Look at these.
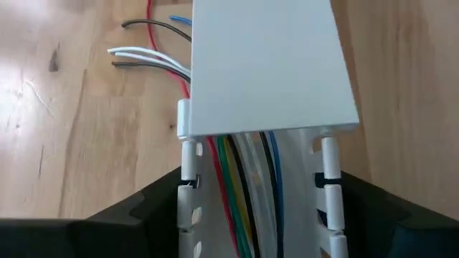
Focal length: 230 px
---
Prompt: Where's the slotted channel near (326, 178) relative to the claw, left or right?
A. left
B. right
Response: B.

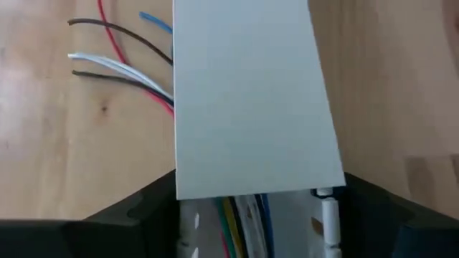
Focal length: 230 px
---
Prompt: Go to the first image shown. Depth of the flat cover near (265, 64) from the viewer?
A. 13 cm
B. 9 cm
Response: B.

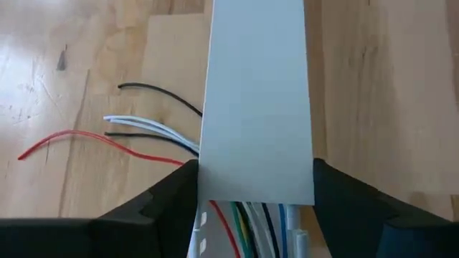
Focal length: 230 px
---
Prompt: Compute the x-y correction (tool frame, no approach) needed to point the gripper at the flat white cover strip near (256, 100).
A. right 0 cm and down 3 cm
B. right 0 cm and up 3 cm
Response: B.

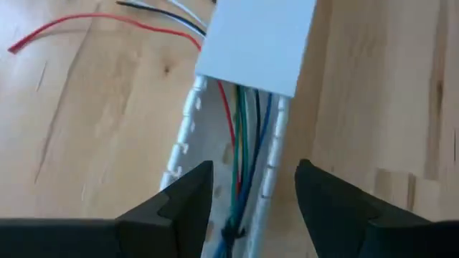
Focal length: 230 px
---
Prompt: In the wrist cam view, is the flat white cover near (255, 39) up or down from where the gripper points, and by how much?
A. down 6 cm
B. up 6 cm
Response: B.

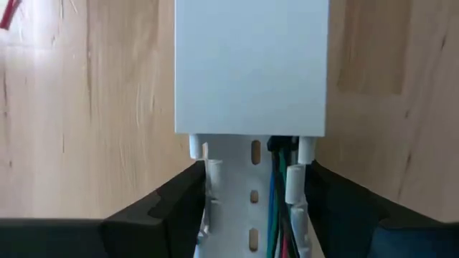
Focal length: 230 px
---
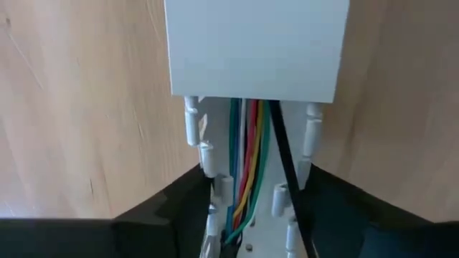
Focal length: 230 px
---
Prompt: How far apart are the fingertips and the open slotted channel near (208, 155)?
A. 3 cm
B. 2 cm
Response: A.

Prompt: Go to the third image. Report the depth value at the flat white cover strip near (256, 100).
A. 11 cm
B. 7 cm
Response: A.

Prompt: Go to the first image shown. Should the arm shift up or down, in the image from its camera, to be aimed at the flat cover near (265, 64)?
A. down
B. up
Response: B.

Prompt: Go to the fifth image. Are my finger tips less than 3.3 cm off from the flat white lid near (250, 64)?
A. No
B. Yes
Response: A.

